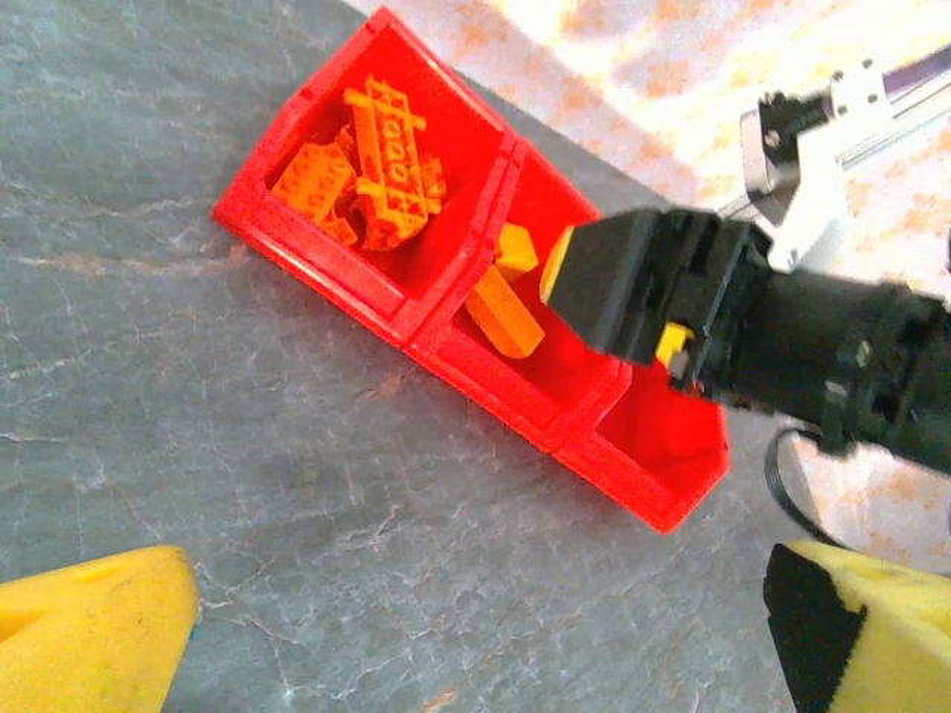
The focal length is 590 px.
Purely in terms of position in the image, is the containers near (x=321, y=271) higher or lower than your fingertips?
In the image, the containers near (x=321, y=271) appears higher than the fingertips.

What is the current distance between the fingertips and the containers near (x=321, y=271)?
I'd put it at 24.4 centimeters.

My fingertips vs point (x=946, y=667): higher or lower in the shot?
The fingertips are higher in the shot.

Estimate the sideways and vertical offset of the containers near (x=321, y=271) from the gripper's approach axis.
Move the gripper 8.2 centimeters to the left and 2.1 centimeters down.

